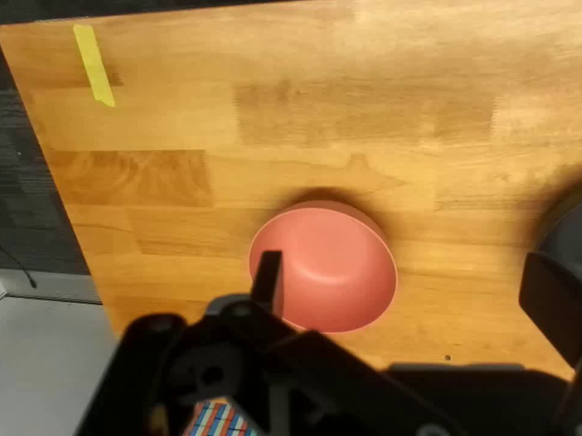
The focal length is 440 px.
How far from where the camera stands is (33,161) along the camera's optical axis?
1601 millimetres

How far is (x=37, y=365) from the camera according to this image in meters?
1.59

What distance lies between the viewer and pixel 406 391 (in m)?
0.08

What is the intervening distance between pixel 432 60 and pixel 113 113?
1.204 feet

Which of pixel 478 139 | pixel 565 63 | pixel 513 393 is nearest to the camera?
pixel 513 393

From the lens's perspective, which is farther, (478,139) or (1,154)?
(1,154)

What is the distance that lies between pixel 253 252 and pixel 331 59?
0.745ft

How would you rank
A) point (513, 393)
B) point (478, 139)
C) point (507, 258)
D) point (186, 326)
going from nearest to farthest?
1. point (513, 393)
2. point (186, 326)
3. point (478, 139)
4. point (507, 258)

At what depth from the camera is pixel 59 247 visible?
1781 mm

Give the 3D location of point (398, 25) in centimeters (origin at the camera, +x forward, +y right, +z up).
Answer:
(41.2, 10.0, 18.1)

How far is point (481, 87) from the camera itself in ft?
1.37

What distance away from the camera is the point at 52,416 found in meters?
1.40

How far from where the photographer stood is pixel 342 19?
42.3cm

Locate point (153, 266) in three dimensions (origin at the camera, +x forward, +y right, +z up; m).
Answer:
(0.649, -0.195, -0.069)

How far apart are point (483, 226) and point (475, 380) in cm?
43.2

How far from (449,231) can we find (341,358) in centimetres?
44.3

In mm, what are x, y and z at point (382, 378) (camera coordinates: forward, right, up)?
(82, 17, -30)

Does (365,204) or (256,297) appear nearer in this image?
(256,297)

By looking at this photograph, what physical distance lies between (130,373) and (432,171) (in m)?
0.43

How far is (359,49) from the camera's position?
432mm

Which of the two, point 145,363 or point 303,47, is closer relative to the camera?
point 145,363

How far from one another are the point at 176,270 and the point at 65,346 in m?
1.28

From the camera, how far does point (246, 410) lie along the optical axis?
0.11 meters
